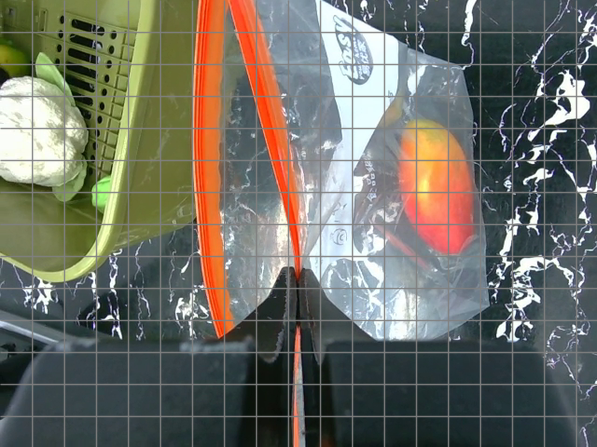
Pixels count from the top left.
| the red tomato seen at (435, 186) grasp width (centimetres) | 6.3 |
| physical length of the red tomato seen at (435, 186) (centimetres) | 11.8 |
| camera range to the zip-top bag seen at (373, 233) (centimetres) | 35.6 |
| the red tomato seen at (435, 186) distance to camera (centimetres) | 32.4 |
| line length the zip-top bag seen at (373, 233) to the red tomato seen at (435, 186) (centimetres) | 7.2 |
